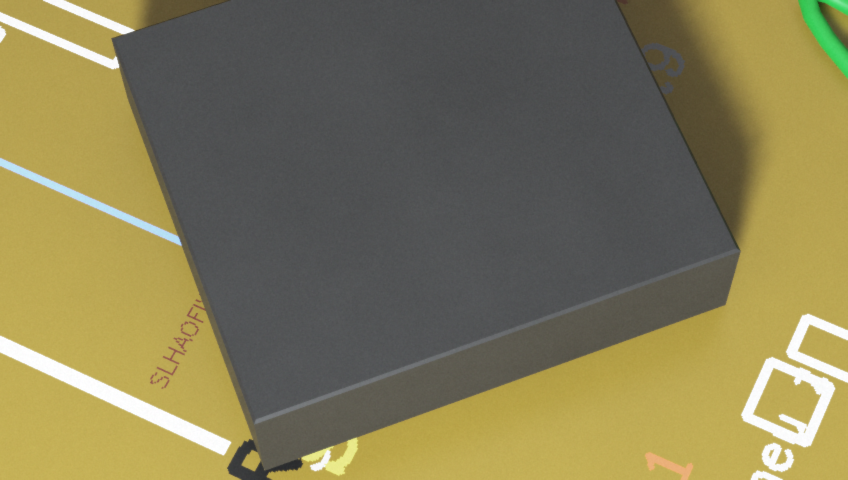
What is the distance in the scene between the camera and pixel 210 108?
0.553 metres

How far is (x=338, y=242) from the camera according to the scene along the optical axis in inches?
21.10

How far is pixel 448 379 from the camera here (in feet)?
1.762

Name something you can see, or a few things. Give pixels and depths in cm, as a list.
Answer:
- box (417, 198): 54.1 cm

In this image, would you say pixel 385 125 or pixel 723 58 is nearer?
pixel 385 125

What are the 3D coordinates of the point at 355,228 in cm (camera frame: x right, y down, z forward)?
(-1.7, -0.3, 53.8)

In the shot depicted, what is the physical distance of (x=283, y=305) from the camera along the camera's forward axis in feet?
1.734

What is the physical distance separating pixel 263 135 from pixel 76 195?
0.063m

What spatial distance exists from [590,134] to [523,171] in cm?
2.0

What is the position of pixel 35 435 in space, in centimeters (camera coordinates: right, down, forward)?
(-9.9, 5.0, 55.1)

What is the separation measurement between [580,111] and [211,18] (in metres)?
0.100

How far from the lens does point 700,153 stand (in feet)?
1.918

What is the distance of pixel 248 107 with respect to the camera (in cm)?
55.3

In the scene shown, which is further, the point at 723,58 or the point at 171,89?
the point at 723,58

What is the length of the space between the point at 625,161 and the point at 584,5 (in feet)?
0.155

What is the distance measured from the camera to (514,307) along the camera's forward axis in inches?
20.78

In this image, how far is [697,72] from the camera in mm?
596
